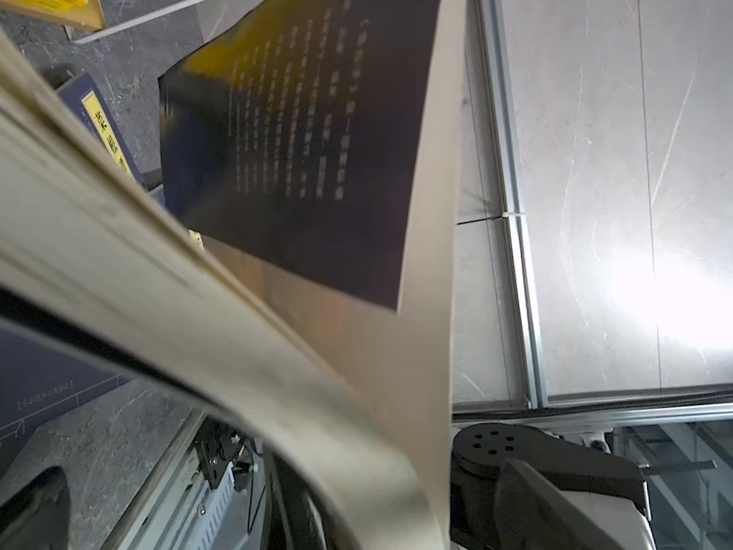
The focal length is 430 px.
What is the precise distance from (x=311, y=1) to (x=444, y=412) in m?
0.093

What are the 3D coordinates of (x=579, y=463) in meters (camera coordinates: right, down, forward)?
(0.144, 0.122, 0.345)

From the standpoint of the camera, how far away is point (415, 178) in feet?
0.266

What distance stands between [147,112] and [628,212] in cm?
79.0

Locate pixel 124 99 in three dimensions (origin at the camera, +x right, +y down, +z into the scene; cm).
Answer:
(-27.4, -18.5, 43.6)

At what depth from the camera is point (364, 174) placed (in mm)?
90

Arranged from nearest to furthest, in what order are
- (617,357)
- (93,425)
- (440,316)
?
1. (440,316)
2. (93,425)
3. (617,357)

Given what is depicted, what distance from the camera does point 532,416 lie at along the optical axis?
909mm

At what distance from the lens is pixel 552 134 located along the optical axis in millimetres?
792

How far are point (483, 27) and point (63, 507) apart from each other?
804 millimetres

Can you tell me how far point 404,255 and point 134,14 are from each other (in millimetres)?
576

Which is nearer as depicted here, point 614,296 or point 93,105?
point 93,105

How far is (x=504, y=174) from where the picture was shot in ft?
2.580

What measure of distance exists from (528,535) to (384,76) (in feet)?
0.286

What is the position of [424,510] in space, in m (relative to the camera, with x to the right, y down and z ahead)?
(0.011, 0.046, 0.098)

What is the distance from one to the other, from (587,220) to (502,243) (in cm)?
14.2

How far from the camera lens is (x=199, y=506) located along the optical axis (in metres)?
0.483

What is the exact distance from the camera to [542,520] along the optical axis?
3.47 inches

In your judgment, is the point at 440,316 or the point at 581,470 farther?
the point at 581,470

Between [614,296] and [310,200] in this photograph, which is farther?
[614,296]

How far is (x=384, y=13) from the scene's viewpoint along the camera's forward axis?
84mm

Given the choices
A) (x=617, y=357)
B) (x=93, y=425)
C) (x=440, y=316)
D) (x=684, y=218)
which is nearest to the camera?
(x=440, y=316)

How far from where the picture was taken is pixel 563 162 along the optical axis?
2.646 feet
